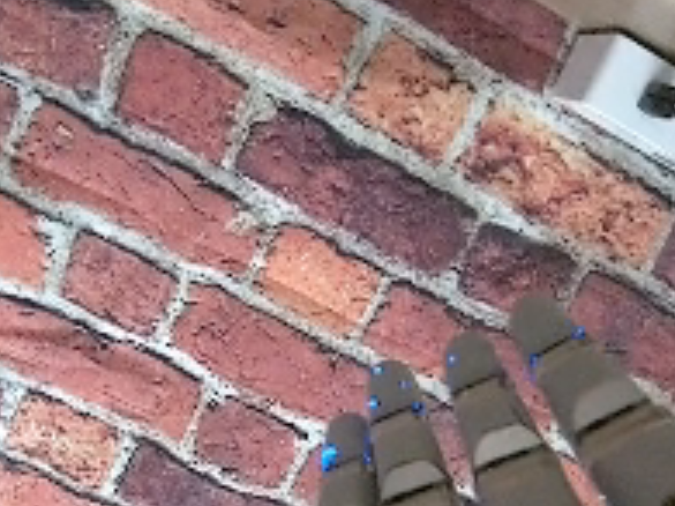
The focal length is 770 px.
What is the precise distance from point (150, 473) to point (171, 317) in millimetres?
126

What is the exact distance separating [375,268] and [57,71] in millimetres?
258

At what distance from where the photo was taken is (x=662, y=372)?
2.092ft

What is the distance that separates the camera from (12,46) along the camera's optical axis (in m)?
0.548

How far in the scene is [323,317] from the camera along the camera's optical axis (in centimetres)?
60.2

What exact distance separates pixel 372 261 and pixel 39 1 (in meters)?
0.279

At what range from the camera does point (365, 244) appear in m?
0.595

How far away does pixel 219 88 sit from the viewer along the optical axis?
56.5 cm

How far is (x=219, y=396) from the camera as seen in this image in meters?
0.609

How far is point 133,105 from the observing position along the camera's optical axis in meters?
0.563

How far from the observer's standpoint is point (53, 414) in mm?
604

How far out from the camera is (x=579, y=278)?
0.631 metres

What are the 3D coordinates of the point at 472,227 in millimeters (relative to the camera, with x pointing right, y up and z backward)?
(102, 14, -607)

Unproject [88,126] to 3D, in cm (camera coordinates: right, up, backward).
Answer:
(-17.7, 7.7, -56.3)

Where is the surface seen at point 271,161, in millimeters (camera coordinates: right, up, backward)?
(-48, 56, -576)
